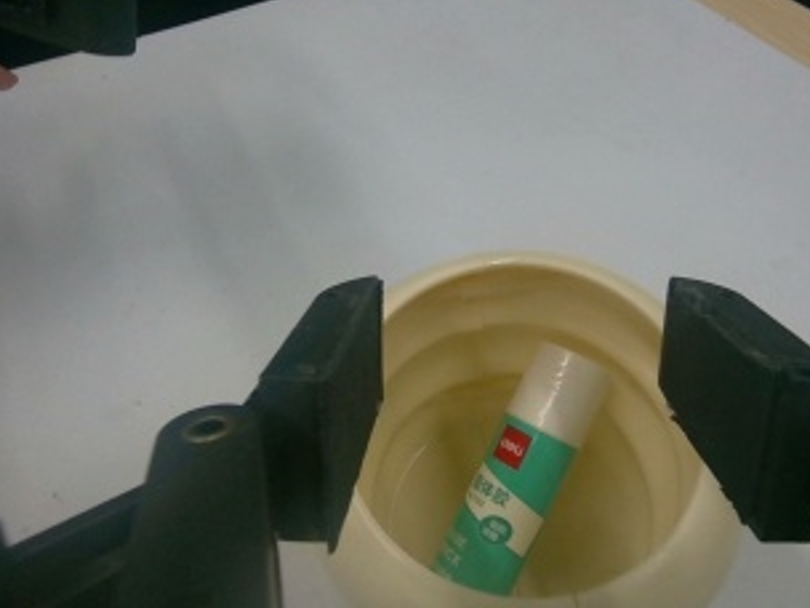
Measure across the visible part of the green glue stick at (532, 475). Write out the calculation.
Real size ≈ 2.2 cm
Edges: (487, 454), (557, 487)
Size in the image = √((557 - 487)² + (487 - 454)²) = 77 px
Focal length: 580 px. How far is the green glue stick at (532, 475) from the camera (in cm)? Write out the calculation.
Depth = focal length · real size / size in the image = 580 · 2.2 / 77 = 16.6 cm
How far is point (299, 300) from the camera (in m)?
0.27
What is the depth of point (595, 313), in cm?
16.3
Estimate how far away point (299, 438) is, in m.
0.07
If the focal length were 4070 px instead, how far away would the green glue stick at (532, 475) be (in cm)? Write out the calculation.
Depth = focal length · real size / size in the image = 4070 · 2.2 / 77 = 116.3 cm
